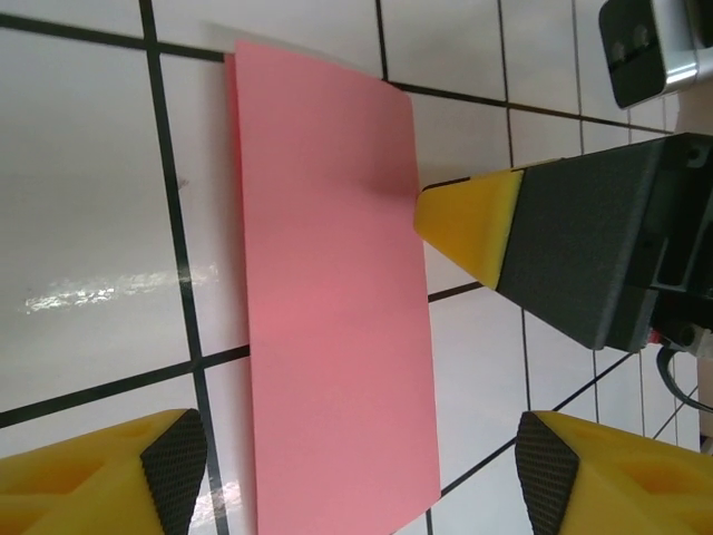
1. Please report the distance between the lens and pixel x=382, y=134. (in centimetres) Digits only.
19.2
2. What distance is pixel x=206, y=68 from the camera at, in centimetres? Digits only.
14.4
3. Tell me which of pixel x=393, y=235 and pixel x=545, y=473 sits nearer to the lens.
pixel x=545, y=473
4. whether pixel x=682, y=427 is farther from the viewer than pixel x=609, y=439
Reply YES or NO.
YES
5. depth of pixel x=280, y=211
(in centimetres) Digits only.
16.0
